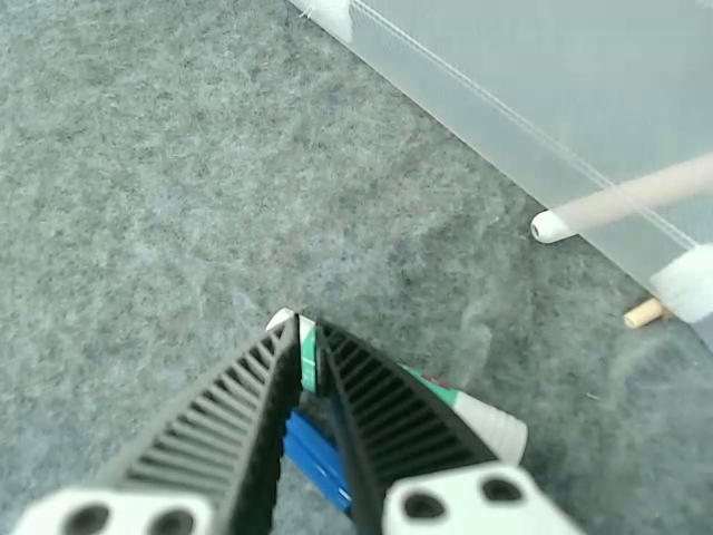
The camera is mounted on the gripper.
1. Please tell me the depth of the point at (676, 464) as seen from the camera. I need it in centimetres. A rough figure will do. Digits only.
16
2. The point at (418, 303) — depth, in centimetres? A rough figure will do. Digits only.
18
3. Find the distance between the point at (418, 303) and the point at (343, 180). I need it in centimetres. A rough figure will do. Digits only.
6
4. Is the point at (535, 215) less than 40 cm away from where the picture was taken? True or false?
True.
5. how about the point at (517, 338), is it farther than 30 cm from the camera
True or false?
False.
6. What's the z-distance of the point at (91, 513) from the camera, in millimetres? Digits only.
72
